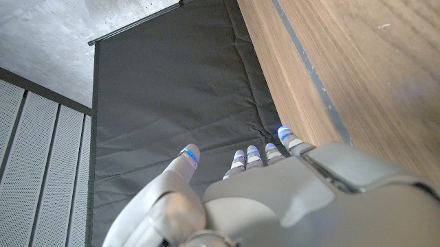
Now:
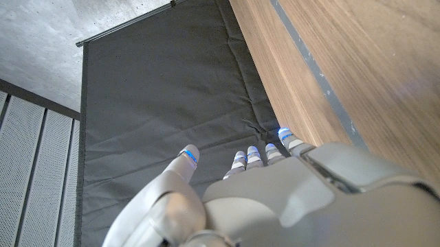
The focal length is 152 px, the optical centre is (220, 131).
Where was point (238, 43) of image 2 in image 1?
[245, 45]
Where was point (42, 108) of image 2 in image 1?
[56, 103]
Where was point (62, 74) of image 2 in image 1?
[75, 71]
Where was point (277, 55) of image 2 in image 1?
[282, 63]
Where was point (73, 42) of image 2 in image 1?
[85, 40]
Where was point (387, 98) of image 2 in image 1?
[382, 122]
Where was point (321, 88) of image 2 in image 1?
[323, 102]
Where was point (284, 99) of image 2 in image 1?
[289, 105]
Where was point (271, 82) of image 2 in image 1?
[276, 87]
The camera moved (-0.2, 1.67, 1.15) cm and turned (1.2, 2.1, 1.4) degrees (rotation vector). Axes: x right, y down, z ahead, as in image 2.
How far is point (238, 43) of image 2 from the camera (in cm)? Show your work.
Match in image 1: (245, 45)
Lens distortion: small, but non-square pixels can throw off triangulation
Depth by eye ≈ 62.1 cm
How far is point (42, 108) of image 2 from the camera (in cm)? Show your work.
Match in image 1: (56, 103)
Lens distortion: small
Corrected for the turn = (56, 103) rotated by (-1.2, -2.1, -1.4) degrees = (43, 109)
Disparity in x = 43 - 42 = 1 px, too small to triangulate
Depth by eye ≈ 118.1 cm
